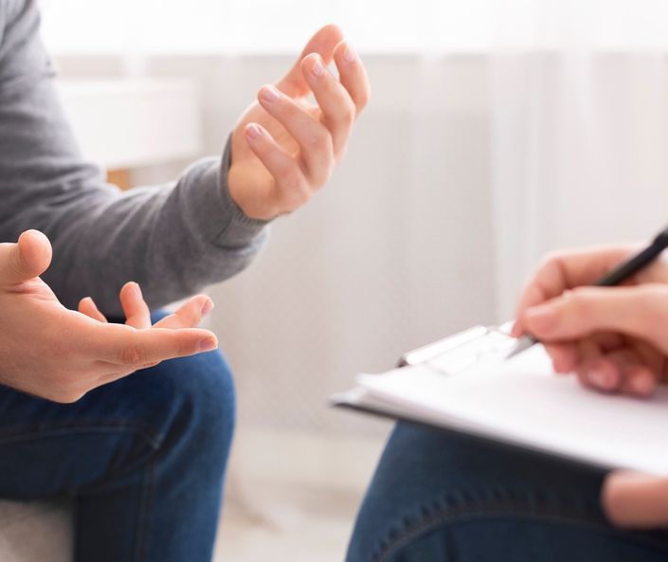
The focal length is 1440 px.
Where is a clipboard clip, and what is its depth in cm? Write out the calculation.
Position in the image: (460, 349)
Edge pixels: (397, 366), (513, 337)
Apparent size = √((513 − 397)² + (366 − 337)²) = 120 px
Real size ≈ 9.5 cm
Depth = focal length × real size / apparent size = 1440 × 9.5 / 120 = 114.0 cm
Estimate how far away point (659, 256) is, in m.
1.14
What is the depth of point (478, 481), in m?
1.04
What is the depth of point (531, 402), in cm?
106.8
